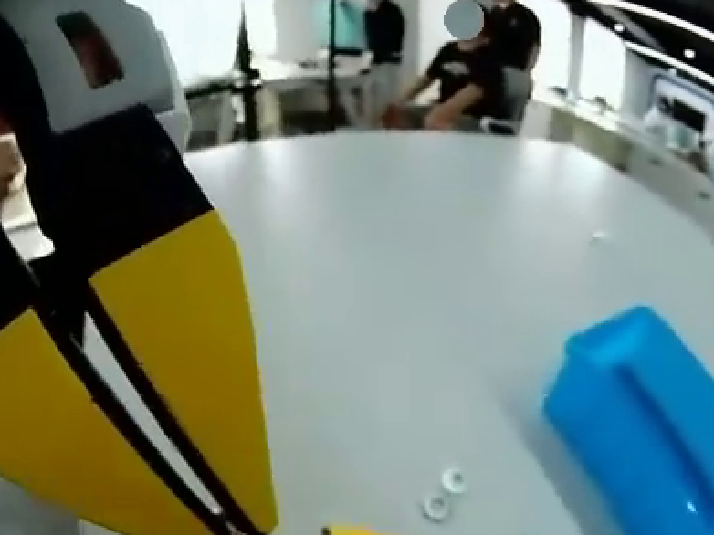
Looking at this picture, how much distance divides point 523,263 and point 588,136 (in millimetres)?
3024

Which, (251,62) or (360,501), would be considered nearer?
(360,501)

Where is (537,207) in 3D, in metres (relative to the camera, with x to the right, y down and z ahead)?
(0.255, -0.092, 0.501)

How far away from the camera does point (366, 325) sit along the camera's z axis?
0.874 ft

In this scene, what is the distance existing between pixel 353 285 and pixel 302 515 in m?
0.184

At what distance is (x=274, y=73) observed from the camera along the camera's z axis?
1.938 m

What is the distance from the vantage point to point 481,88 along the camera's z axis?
179.0 centimetres

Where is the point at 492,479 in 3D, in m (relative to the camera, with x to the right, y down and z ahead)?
(0.077, 0.108, 0.176)

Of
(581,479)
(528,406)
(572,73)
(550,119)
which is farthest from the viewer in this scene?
(572,73)

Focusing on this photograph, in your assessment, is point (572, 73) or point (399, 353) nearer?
point (399, 353)

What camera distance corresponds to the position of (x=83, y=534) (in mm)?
117

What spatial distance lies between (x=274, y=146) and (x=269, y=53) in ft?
10.322

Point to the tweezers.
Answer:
(167, 419)

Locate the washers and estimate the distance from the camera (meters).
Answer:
(437, 506), 0.161 meters

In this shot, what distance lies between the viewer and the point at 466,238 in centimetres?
39.1

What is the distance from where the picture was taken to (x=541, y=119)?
100.61 inches

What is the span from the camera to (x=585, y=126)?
8.384 ft

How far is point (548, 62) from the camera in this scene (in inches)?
156.18

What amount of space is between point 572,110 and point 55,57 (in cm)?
322.5
